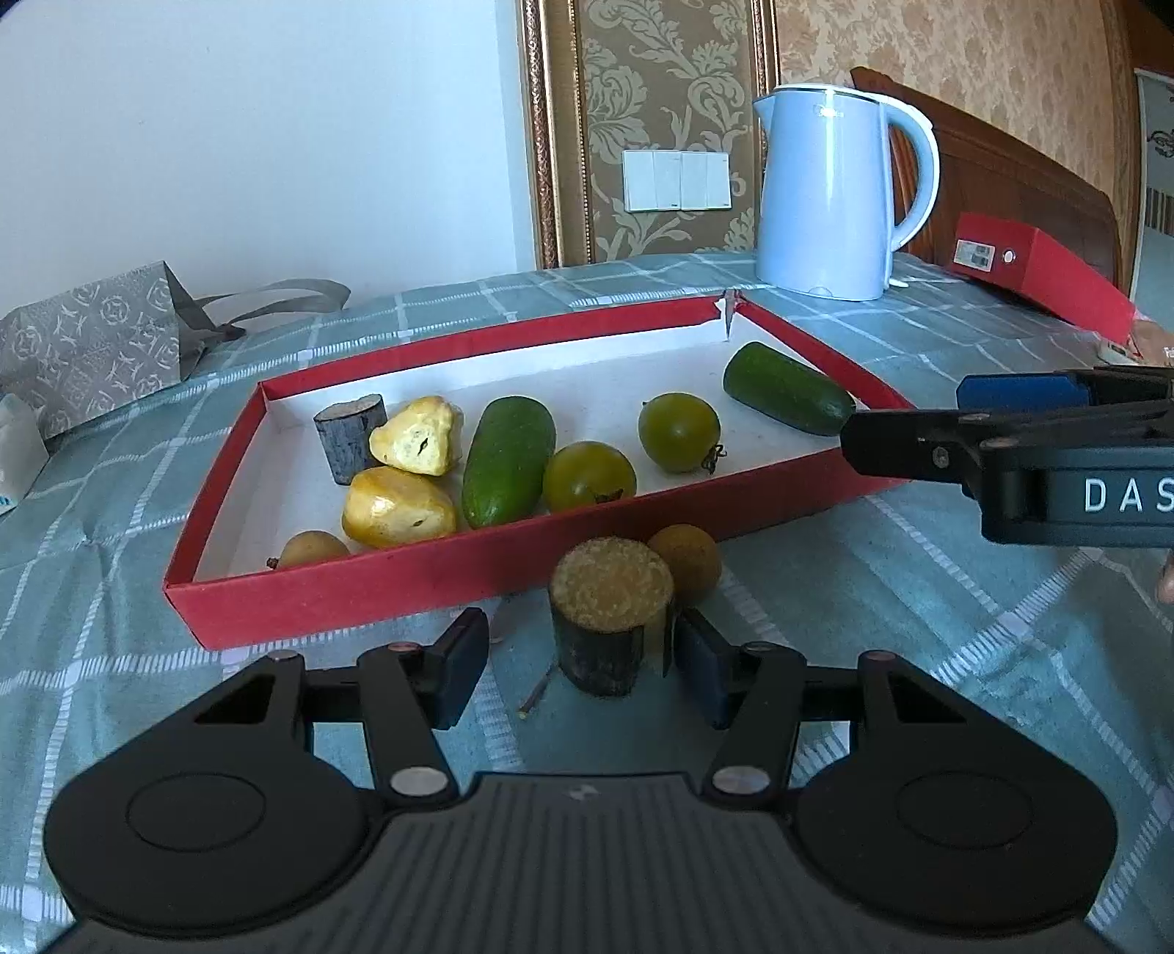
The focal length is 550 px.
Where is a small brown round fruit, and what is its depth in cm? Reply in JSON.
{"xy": [685, 558], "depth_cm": 16.2}
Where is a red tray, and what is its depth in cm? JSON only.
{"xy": [442, 580], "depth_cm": 17.0}
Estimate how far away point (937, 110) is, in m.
0.754
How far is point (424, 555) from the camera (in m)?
0.161
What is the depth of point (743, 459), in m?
0.247
